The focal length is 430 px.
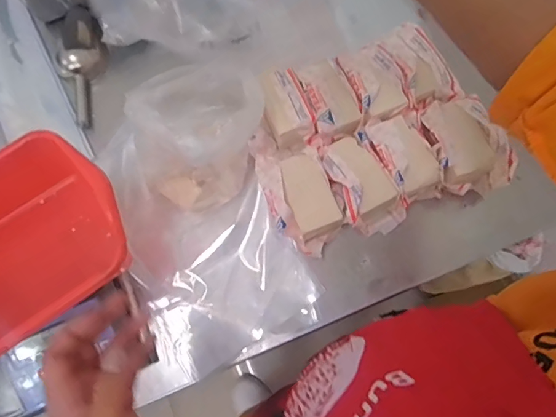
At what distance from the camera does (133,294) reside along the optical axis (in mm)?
646

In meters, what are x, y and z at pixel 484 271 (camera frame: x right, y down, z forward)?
(0.604, 0.184, 1.238)

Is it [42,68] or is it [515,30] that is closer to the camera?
[515,30]

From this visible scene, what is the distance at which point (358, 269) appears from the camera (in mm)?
662

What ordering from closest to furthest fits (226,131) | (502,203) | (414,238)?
(226,131) → (502,203) → (414,238)

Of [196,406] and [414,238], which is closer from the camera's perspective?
[414,238]

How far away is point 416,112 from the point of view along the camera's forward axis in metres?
0.66

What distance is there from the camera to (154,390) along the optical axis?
618 mm

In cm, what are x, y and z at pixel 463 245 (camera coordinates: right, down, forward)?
(30.5, 6.1, 69.8)

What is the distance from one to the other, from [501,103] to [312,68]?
351mm

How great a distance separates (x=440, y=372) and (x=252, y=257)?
385 millimetres

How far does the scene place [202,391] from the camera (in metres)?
1.42

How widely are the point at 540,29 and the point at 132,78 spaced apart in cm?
69.2

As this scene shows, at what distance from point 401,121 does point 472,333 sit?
396 millimetres

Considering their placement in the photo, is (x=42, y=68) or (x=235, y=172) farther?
(x=42, y=68)

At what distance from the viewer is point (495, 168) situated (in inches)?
25.21

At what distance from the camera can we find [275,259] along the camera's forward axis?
654 millimetres

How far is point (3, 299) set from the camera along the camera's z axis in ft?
1.95

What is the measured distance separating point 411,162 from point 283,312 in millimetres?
295

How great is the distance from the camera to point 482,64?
389 millimetres

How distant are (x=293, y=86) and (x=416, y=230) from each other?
0.32 meters

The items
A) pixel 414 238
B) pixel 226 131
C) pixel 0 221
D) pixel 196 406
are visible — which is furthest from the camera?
pixel 196 406

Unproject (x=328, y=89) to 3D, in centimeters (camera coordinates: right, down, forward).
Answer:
(8.0, -18.8, 67.0)
